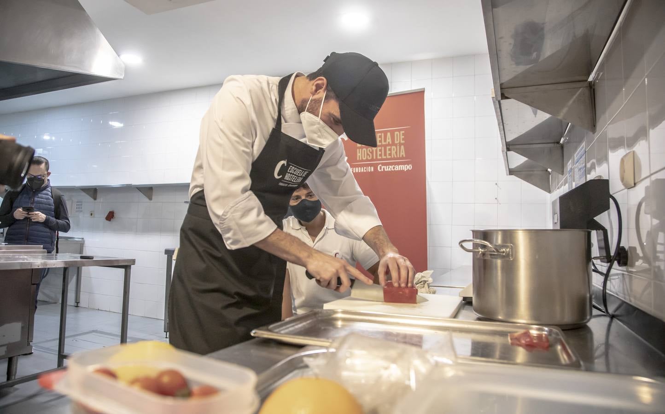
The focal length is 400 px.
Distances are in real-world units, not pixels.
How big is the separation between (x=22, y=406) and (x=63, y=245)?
3.72 m

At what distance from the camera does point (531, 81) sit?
1.36 m

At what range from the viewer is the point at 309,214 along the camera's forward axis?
2.29 metres

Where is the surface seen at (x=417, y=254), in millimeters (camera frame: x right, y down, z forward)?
(721, 404, 3402)

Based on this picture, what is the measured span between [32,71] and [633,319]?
261 centimetres

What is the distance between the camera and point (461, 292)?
1.33 metres

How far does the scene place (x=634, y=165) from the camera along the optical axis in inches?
37.6

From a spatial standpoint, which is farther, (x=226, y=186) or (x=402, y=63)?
(x=402, y=63)

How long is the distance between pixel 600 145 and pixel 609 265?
48cm

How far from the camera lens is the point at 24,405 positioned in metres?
2.32

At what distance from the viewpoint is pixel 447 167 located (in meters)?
3.82

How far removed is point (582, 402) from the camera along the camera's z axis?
493 mm

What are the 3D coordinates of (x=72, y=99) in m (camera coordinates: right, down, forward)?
(-3.57, -1.48, 5.52)

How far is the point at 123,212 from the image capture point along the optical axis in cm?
536

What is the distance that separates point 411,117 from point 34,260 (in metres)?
2.97

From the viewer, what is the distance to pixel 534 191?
11.6 ft

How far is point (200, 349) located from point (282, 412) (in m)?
0.82

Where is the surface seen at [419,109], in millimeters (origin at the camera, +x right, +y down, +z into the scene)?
(772, -866, 3566)

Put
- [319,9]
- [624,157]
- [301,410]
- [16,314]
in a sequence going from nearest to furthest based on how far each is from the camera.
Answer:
[301,410], [624,157], [16,314], [319,9]

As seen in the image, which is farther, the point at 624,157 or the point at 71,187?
the point at 71,187

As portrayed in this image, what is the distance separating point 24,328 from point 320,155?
100 inches

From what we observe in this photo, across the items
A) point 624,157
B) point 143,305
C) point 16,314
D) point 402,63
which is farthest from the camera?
point 143,305
